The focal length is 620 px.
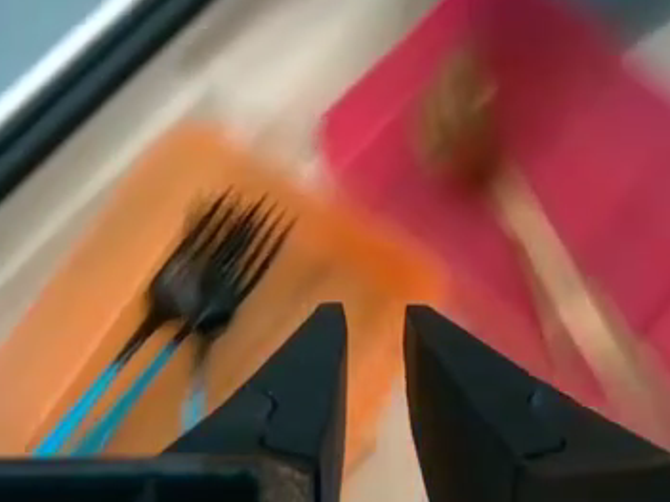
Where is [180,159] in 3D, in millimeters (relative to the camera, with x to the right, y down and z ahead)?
(-62, -37, 245)

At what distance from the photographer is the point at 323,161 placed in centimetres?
25.7

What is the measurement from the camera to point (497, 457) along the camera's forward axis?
0.067 metres

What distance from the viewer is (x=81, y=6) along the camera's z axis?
1.211 metres

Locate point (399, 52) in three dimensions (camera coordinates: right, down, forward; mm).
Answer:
(27, -84, 259)

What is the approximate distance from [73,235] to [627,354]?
24.5 cm

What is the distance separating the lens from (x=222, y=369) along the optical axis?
0.285 metres

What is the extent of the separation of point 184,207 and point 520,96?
179 millimetres

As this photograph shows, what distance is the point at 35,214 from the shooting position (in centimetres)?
29.0

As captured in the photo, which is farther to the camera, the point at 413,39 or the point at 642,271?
the point at 642,271

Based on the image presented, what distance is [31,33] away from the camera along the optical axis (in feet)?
3.916

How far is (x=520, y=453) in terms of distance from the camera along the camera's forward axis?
62 mm

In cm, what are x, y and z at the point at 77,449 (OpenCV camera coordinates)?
(-11.1, 8.5, 26.6)

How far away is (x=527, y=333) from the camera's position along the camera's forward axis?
298 mm

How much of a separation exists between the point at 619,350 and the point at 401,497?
0.374 ft

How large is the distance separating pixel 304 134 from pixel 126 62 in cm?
9.5

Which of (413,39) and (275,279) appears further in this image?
(275,279)

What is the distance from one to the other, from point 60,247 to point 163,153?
89 mm

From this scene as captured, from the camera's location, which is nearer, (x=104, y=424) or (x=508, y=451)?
(x=508, y=451)

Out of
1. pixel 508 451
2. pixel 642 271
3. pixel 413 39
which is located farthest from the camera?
pixel 642 271

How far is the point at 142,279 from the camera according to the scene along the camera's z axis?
280mm

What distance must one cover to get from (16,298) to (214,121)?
0.412ft

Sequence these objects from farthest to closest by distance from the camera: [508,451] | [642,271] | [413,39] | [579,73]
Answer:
[642,271], [579,73], [413,39], [508,451]
